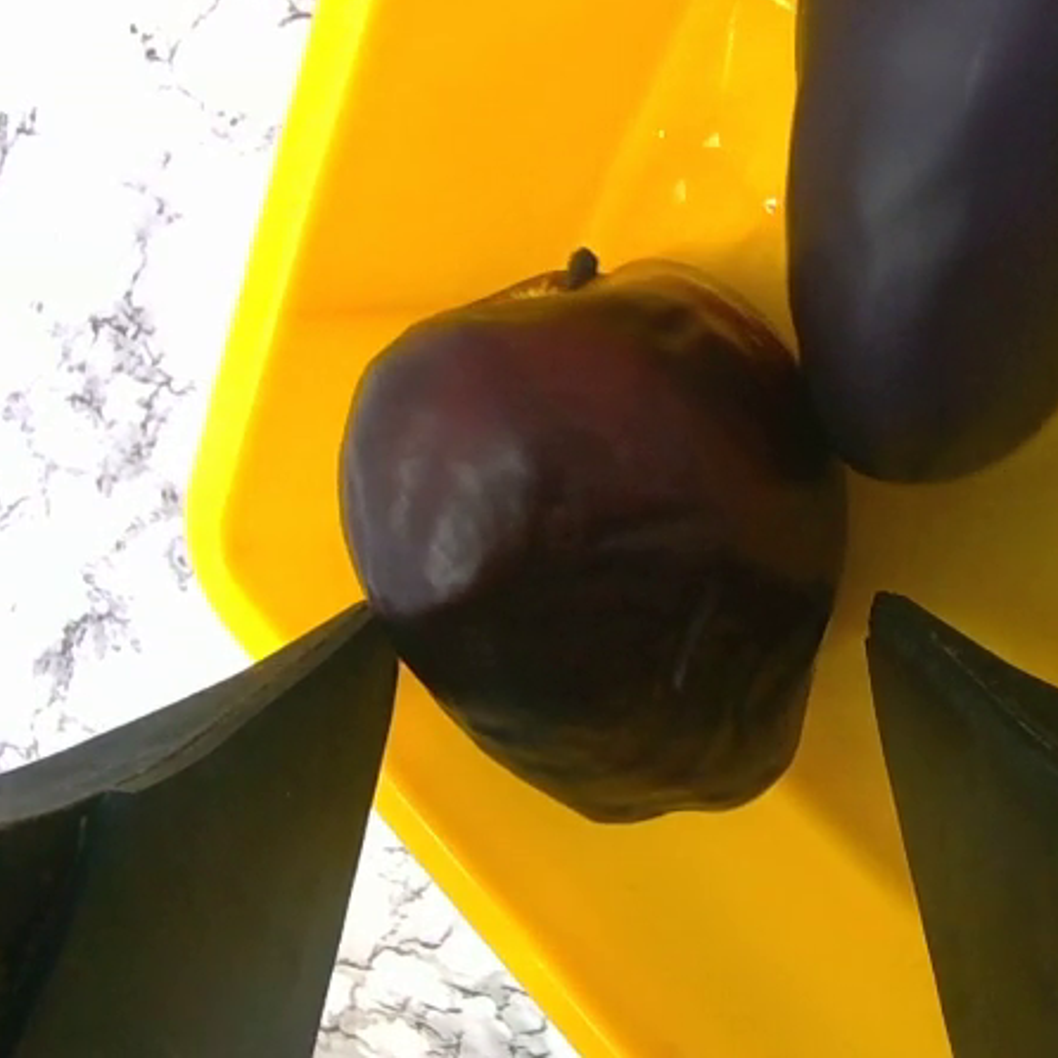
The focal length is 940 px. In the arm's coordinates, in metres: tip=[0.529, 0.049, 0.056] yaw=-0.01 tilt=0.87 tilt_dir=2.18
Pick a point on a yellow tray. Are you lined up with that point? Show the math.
Yellow tray: at (527, 91)
Where the gripper would land if lowered straight down: (630, 616)
Error right in the image ~ -0.019 m
Error up in the image ~ 0.082 m
Image right, in the arm's axes = (cos(yaw), sin(yaw)) = (cos(-0.01), sin(-0.01)) = (1.000, -0.010)
Image up, in the arm's axes = (-sin(yaw), cos(yaw)) = (0.010, 1.000)
Move = error right * image right + error up * image up = -0.019 * (1.000, -0.010) + 0.082 * (0.010, 1.000) = (-0.018, 0.082) m
Goal = tip + move = (0.529, 0.049) + (-0.018, 0.082) = (0.511, 0.131) m
Distance to move = sqrt((-0.018)**2 + 0.082**2) = 0.084 m
Lined up (within 0.02 m)? 0.084 >= 0.02, so no
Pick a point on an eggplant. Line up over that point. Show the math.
Eggplant: at (1002, 72)
Where the gripper would land if lowered straight down: (630, 616)
Error right in the image ~ 0.058 m
Error up in the image ~ 0.071 m
Image right, in the arm's axes = (cos(yaw), sin(yaw)) = (cos(-0.01), sin(-0.01)) = (1.000, -0.010)
Image up, in the arm's axes = (-sin(yaw), cos(yaw)) = (0.010, 1.000)
Move = error right * image right + error up * image up = 0.058 * (1.000, -0.010) + 0.071 * (0.010, 1.000) = (0.059, 0.070) m
Goal = tip + move = (0.529, 0.049) + (0.059, 0.070) = (0.588, 0.119) m
Distance to move = sqrt(0.059**2 + 0.070**2) = 0.092 m
Lined up before moving (within 0.02 m)? 0.092 >= 0.02, so no
